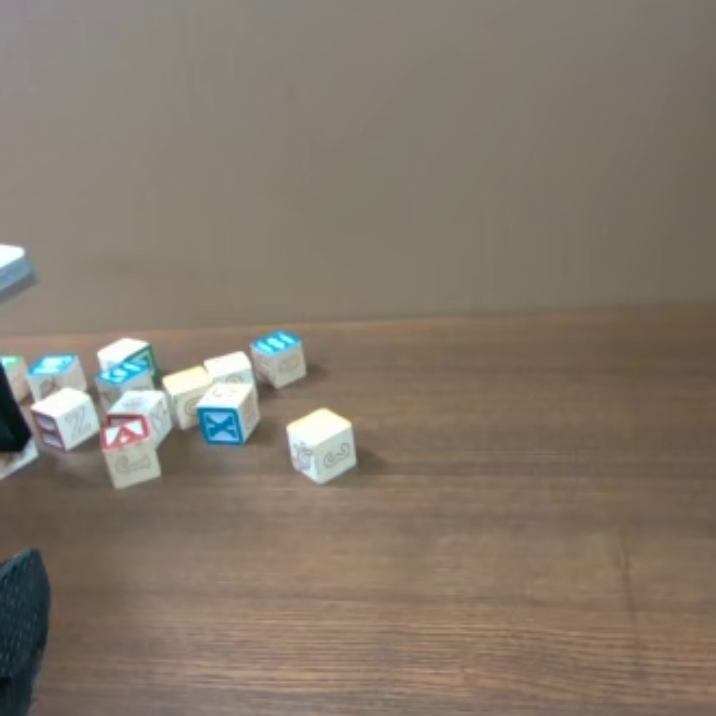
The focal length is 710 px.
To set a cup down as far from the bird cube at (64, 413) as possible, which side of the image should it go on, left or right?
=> right
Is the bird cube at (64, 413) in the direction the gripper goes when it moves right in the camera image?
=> no
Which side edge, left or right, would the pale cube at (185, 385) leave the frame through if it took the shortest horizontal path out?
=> left
